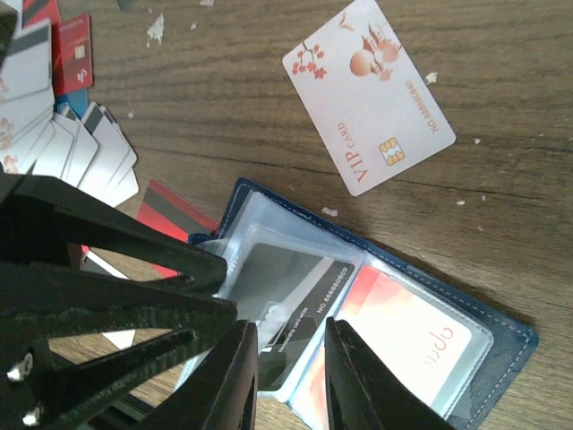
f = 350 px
**gripper needs to line up with the red VIP card at pixel 72,76. which way should it move sideways, left or right? Answer in JSON.**
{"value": "left"}

**The white VIP card at pixel 379,120 is fixed in place. Closer to the camera or farther from it: which way does the red VIP card at pixel 72,76 have to go to reach it? Answer in JSON.**
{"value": "closer"}

**Compared to the white VIP card at pixel 379,120, does the red VIP card at pixel 72,76 lie to the left or the right in this wrist-camera image? Answer in JSON.**
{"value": "left"}

**which way vertically in the image should the gripper go to back away from the red VIP card at pixel 72,76, down or up? Answer in JSON.**
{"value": "down"}

**up or down in the image to move the gripper toward the white VIP card at pixel 379,120? Answer in JSON.**
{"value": "up"}

